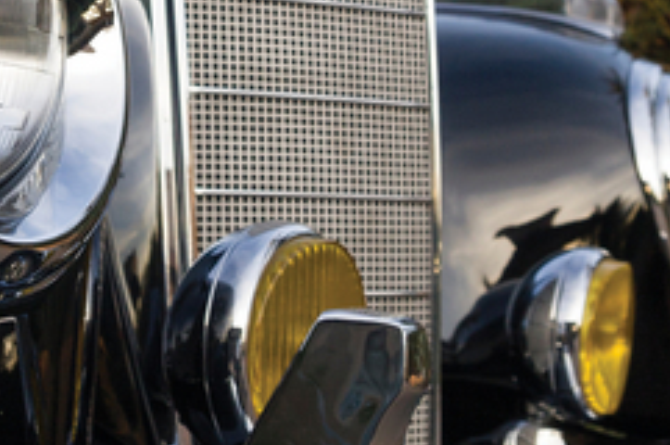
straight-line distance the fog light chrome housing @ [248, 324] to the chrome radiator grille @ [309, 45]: 0.3 m
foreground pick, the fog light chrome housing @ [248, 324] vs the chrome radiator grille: The fog light chrome housing
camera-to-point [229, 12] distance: 1.3 m
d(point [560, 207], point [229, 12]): 0.4 m
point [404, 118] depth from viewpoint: 1.5 m
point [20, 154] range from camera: 1.0 m
